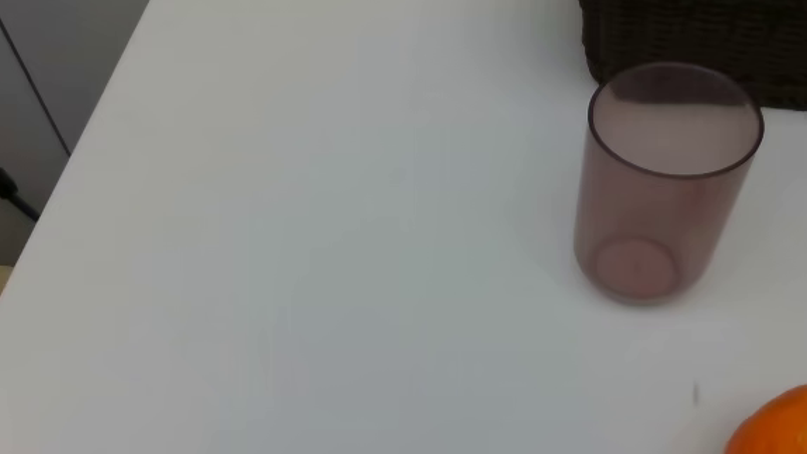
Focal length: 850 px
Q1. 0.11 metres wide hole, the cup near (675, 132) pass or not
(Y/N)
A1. Y

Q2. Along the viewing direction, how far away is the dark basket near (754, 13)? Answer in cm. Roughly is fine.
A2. 38 centimetres

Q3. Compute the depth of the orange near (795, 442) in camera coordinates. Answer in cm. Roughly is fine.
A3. 29 centimetres

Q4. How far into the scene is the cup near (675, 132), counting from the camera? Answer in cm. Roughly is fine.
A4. 37 centimetres

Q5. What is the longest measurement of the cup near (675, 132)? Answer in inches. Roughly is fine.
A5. 4 inches

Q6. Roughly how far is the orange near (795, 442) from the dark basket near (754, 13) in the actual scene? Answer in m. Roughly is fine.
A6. 0.20 metres

